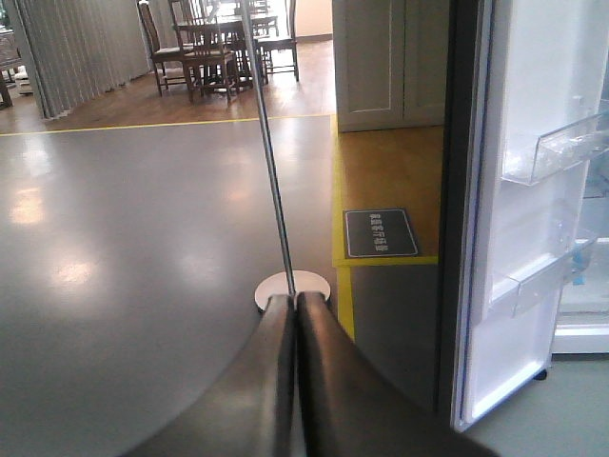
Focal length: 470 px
1. Estimate depth: the dark floor sign near <380, 233>. Say it as you would aloud.
seven feet
2. i need the depth for the point at <107, 263>
Say it as you would aloud.
seven feet
3. i need the depth for the point at <589, 411>
Say it as you would aloud.
four feet
4. whats closer to the camera the point at <451, 69> or the point at <479, 398>
the point at <451, 69>
5. Please tell me the depth of the point at <372, 288> as seen from the camera. Say it as you would aloud.
six feet
6. Tell me the distance from the camera to the point at <240, 169>. Say it as you would aloud.
ten feet
7. Is the point at <487, 168> less than 1.2 feet out from the lens? True or false?
false
